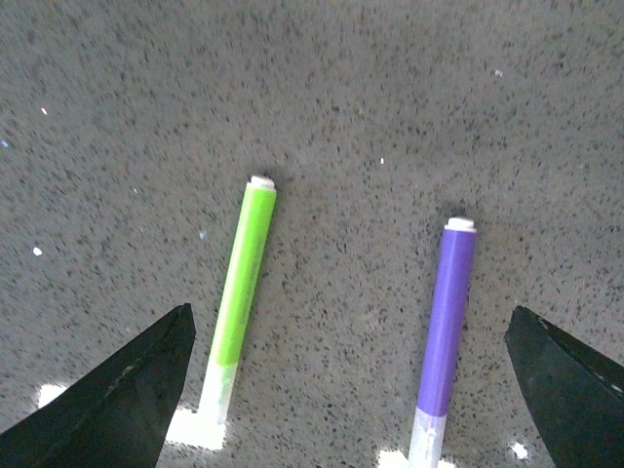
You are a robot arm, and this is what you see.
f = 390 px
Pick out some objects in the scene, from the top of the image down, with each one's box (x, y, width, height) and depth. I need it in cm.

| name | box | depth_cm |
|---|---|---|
| green marker | [197, 176, 80, 250] | 19.0 |
| purple marker | [409, 217, 68, 251] | 18.2 |

